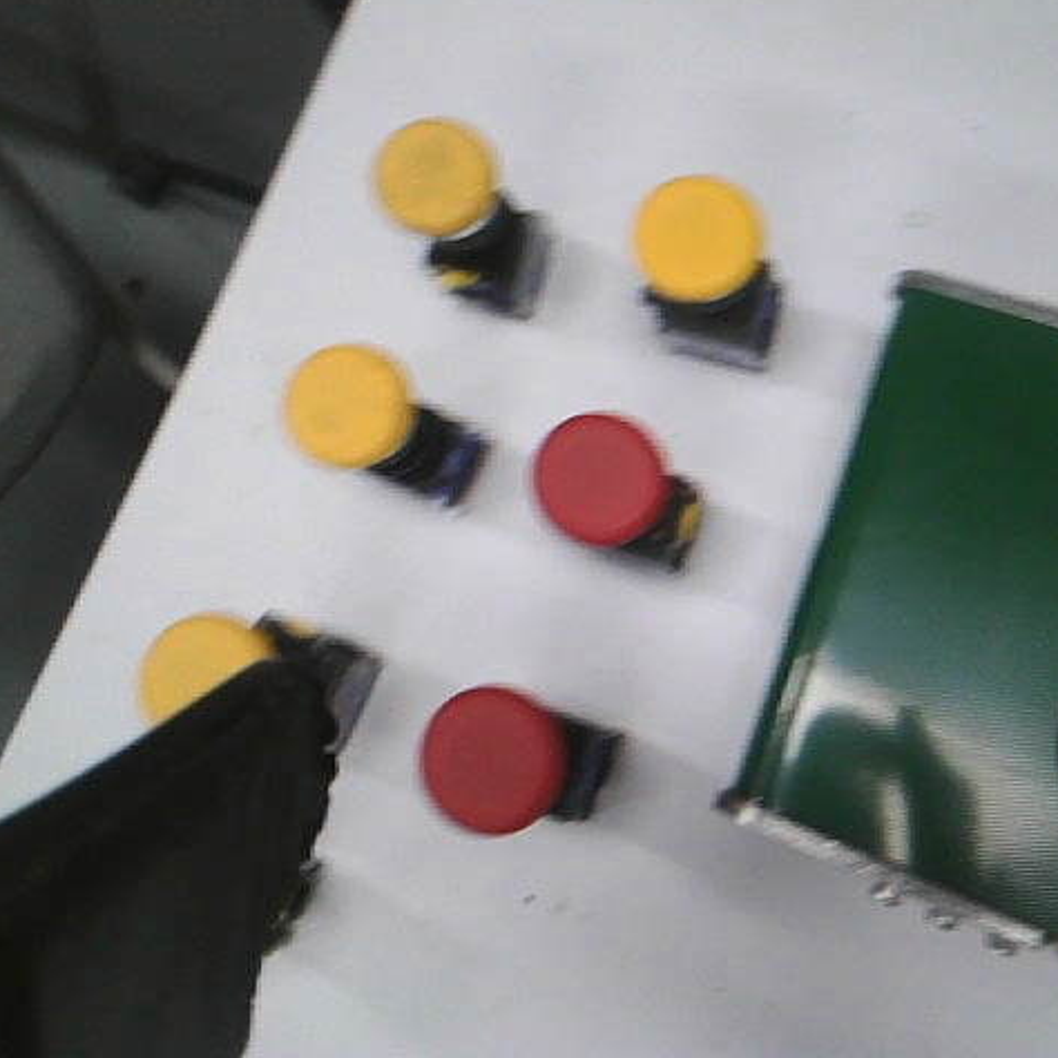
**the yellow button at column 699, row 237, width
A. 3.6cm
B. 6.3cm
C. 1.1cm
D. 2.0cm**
A. 3.6cm

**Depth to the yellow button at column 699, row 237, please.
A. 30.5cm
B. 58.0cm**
A. 30.5cm

